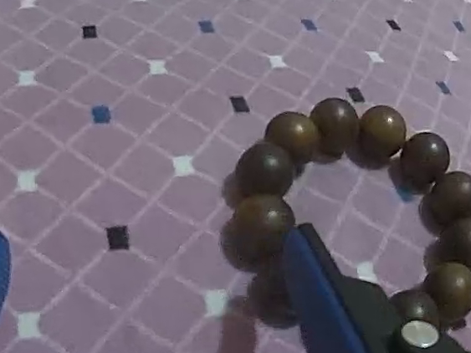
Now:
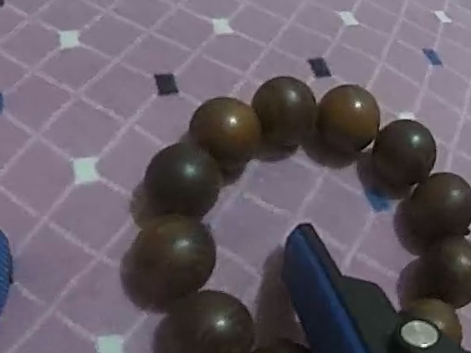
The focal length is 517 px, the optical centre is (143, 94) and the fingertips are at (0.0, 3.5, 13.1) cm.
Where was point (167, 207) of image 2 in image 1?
[257, 189]
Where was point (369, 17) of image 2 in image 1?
[392, 56]
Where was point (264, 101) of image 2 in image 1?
[320, 115]
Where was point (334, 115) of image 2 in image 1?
[372, 127]
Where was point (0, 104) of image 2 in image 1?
[107, 116]
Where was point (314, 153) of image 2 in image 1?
[356, 158]
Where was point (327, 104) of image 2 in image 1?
[367, 120]
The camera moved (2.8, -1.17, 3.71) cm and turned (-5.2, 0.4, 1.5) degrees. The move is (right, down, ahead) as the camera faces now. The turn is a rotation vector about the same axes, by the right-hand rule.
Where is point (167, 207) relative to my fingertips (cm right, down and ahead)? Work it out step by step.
Match in image 1: (257, 189)
Lens distortion: small
Corrected for the turn = (257, 189) rotated by (5.2, -0.4, -1.5) degrees = (254, 138)
Disparity in x = 254 - 167 = 87 px
Pixels from centre = 254 - 143 = 111 px
Depth = (focal length · move right - pixels from centre · move ahead) / disparity = (517 · 2.8 - 111 · 3.71) / 87 = (1447.6 - 411.81) / 87 = 1035.79 / 87 = 11.9 cm
Right of the camera = (x - centre x) · depth / focal length = (167 - 143) · 11.9 / 517 = 0.6 cm
Down from the camera = (y - centre y) · depth / focal length = (207 - 94) · 11.9 / 517 = 2.6 cm
Offset = (right, down, depth) - fingertips = (0.6, 2.6, 11.9) - (0.0, 3.5, 13.1) = (0.6, -0.9, -1.2) cm
Between the fingers? maybe
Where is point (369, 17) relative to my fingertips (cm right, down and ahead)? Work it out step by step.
Match in image 1: (392, 56)
Lens distortion: too large to triangulate
Depth by eye ≈ 19.0 cm
Right of the camera ≈ 9.0 cm
Down from the camera ≈ -3.0 cm
Offset = (right, down, depth) - fingertips = (9.0, -3.0, 19.0) - (0.0, 3.5, 13.1) = (9.0, -6.5, 5.9) cm
Between the fingers? no
